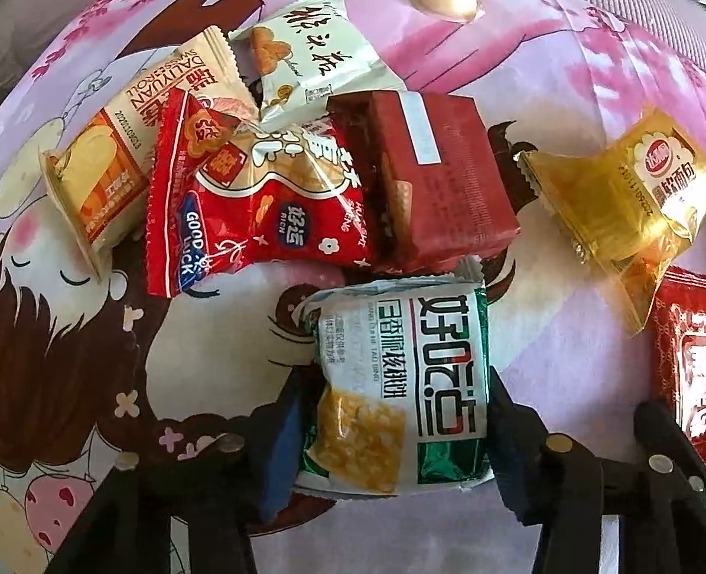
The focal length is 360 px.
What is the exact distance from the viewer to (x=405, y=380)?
0.092 metres

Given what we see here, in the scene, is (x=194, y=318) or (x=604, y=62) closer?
(x=194, y=318)

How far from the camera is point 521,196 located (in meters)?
0.137

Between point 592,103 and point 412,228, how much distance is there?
14.6 centimetres

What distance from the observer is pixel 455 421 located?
8.8 centimetres

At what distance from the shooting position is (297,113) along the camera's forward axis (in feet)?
0.457

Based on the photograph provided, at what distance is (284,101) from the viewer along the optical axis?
138 mm

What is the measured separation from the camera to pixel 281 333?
0.127 m

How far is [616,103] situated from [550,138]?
69 millimetres

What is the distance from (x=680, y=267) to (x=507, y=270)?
0.328 ft

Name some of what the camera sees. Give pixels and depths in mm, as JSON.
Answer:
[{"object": "green-and-white snack packet", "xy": [398, 383], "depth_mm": 92}]

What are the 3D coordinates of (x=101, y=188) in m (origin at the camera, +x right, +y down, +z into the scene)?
(-0.098, -0.037, 0.111)

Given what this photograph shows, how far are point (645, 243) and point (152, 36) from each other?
0.280 metres

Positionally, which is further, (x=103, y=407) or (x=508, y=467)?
(x=103, y=407)

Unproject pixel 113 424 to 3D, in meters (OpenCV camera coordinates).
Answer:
(-0.100, 0.056, 0.118)

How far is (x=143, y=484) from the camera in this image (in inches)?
2.48

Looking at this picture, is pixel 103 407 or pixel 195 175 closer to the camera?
pixel 195 175

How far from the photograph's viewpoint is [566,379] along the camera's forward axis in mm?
116
